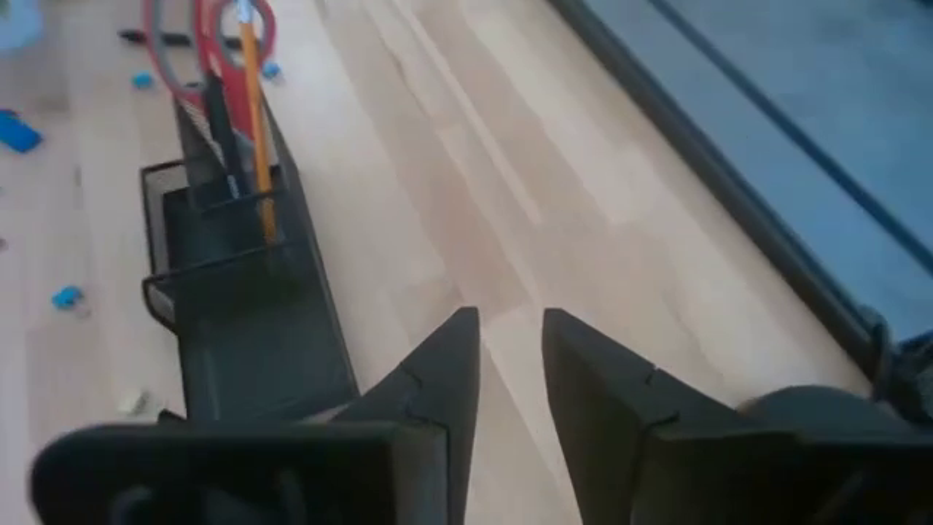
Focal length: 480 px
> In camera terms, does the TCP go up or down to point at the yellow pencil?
Should be up.
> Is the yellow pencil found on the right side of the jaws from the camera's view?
No
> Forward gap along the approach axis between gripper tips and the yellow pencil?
About 22.2 centimetres along the axis.
